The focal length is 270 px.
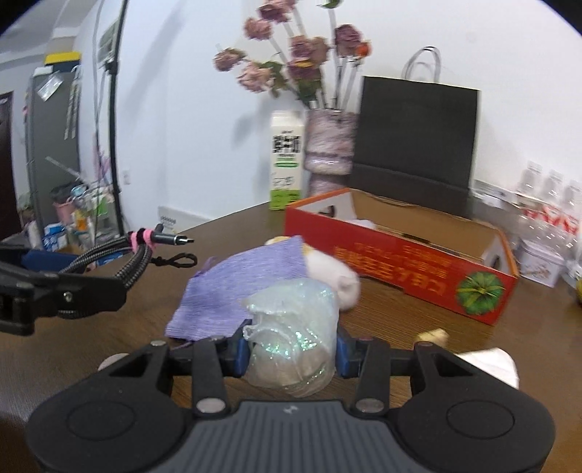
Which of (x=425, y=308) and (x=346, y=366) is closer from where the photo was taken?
(x=346, y=366)

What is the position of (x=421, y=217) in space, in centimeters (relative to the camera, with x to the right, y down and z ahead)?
(25.0, -8.8, 47.7)

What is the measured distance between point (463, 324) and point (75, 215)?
2093mm

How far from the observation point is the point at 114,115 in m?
0.571

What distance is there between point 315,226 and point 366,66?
486 millimetres

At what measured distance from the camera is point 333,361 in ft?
0.357

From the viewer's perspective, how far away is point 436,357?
0.078 metres

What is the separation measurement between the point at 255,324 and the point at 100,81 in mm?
2293

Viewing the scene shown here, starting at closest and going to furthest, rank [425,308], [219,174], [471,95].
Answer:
[425,308], [471,95], [219,174]

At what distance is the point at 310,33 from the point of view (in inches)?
21.45

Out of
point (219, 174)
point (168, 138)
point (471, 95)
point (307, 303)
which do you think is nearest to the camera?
point (307, 303)

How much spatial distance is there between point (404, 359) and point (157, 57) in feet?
4.685

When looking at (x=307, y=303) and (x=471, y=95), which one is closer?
(x=307, y=303)

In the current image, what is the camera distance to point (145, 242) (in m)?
0.163

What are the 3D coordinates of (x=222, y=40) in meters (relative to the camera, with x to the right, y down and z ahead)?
(-0.246, -0.778, 0.688)

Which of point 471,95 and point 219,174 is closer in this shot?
point 471,95

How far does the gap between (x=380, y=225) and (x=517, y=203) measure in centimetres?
29.0

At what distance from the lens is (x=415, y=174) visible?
0.472 meters

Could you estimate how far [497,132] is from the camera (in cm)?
41.8

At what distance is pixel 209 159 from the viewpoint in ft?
2.991

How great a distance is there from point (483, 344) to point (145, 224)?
1.543 m

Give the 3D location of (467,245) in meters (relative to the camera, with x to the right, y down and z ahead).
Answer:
(0.334, -0.033, 0.436)

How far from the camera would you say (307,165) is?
57.8 cm
